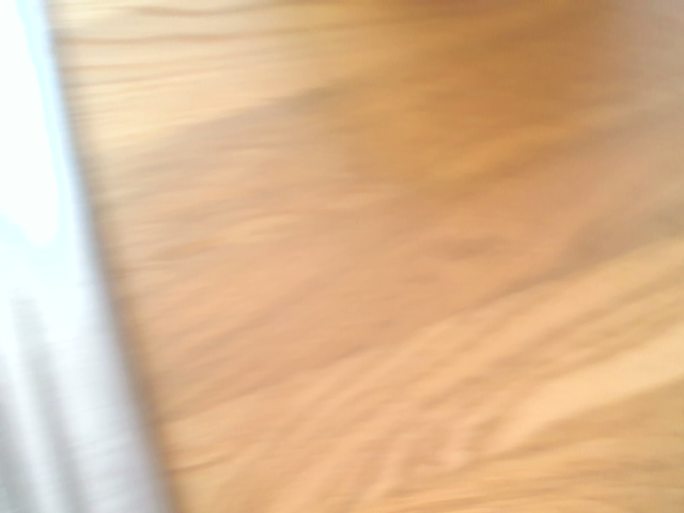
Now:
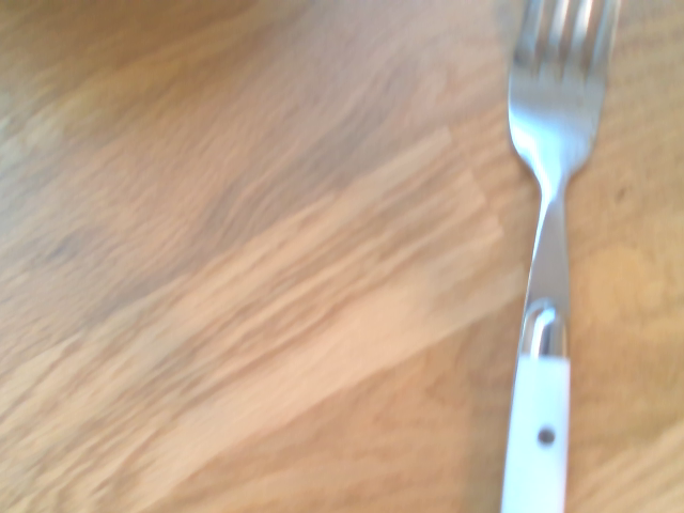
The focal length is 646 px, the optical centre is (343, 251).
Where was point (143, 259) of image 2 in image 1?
[521, 264]
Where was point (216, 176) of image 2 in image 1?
[583, 212]
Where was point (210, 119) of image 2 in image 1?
[583, 169]
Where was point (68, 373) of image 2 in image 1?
[459, 339]
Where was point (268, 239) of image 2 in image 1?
[617, 266]
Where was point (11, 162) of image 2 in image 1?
[433, 177]
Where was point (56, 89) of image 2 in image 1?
[472, 129]
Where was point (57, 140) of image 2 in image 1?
[468, 167]
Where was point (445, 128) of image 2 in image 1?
out of view
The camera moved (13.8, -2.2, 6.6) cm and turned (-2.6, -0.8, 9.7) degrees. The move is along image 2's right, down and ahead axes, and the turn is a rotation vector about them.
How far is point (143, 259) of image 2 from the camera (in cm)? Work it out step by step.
Match in image 1: (521, 264)
Lens distortion: small
Without the rotation = (521, 264) rotated by (2.6, 0.8, -9.7) degrees = (528, 204)
Disparity in x = 528 - 143 = 385 px
Pixels from centre = 528 - 343 = 185 px
Depth = (focal length · move right - pixels from centre · move ahead) / disparity = (646 · 13.8 - 185 · 6.6) / 385 = (8914.8 - 1221) / 385 = 7693.8 / 385 = 20.0 cm
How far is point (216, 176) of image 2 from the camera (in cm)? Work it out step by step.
Match in image 1: (583, 212)
Lens distortion: small
Without the rotation = (583, 212) rotated by (2.6, 0.8, -9.7) degrees = (582, 141)
Disparity in x = 582 - 216 = 366 px
Pixels from centre = 582 - 343 = 239 px
Depth = (focal length · move right - pixels from centre · move ahead) / disparity = (646 · 13.8 - 239 · 6.6) / 366 = (8914.8 - 1577.4) / 366 = 7337.4 / 366 = 20.0 cm
